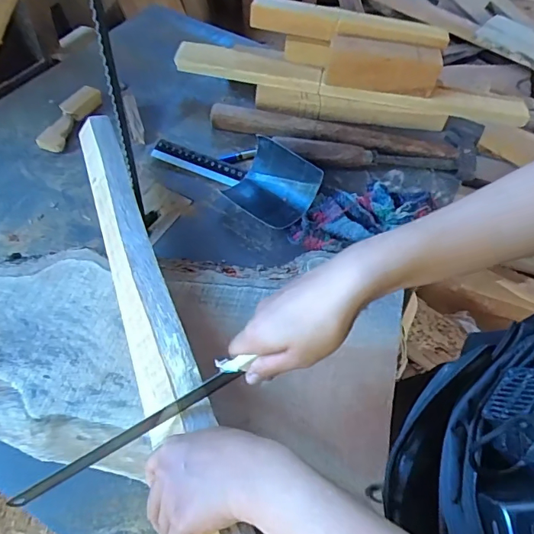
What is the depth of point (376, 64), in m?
0.635
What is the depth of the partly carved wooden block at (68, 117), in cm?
64.0
